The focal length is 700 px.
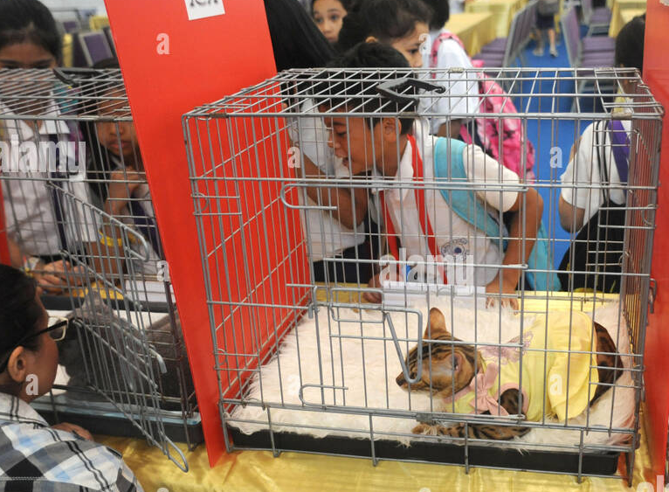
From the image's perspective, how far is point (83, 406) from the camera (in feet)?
4.54

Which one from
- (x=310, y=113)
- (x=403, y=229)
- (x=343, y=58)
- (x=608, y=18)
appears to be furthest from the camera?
(x=608, y=18)

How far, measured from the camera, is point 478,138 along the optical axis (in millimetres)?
2010

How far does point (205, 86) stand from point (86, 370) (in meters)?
0.62

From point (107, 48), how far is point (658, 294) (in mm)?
5080

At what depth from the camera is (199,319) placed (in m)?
1.23

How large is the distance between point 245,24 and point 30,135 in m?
0.72

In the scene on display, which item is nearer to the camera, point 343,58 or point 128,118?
point 128,118

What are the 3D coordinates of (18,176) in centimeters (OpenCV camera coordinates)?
(-56, -12, 136)

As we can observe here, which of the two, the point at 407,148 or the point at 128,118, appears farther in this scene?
the point at 407,148

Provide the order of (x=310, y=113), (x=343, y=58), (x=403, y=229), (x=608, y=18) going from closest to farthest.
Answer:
(x=310, y=113) → (x=403, y=229) → (x=343, y=58) → (x=608, y=18)

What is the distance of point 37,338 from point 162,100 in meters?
0.44

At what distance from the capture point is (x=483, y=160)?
4.70 ft

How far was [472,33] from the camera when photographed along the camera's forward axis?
7083 mm

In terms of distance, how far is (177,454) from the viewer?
4.18ft

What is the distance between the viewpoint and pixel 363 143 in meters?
1.47

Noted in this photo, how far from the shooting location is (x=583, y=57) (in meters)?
6.83

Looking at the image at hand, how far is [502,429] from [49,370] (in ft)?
2.53

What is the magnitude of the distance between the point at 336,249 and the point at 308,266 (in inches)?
10.8

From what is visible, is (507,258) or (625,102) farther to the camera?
(507,258)

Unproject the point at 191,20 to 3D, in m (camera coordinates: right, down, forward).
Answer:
(-0.24, -0.38, 1.28)

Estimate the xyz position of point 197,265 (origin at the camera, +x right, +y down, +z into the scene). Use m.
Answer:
(-0.23, 0.04, 1.24)

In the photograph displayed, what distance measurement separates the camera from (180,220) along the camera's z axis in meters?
1.19
